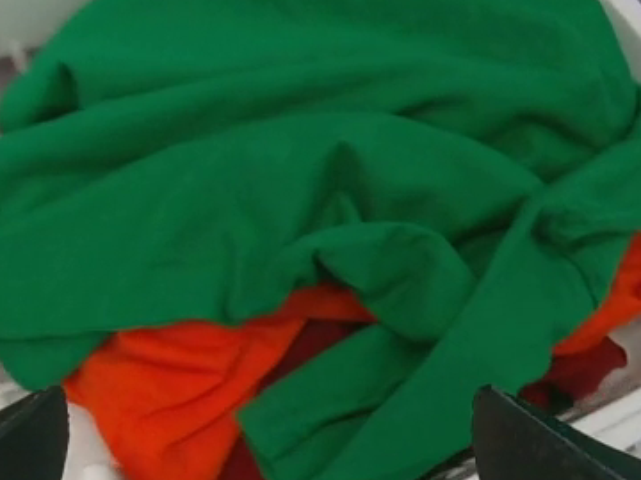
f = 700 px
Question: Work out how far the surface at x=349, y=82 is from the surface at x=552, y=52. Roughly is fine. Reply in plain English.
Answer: The surface at x=349, y=82 and the surface at x=552, y=52 sit about 3 in from each other.

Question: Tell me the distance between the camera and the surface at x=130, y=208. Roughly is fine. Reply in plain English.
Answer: Looking through the camera, the surface at x=130, y=208 is about 12 in away.

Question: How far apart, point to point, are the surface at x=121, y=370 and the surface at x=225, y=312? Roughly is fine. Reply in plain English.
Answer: The segment joining the surface at x=121, y=370 and the surface at x=225, y=312 has a length of 2 in.

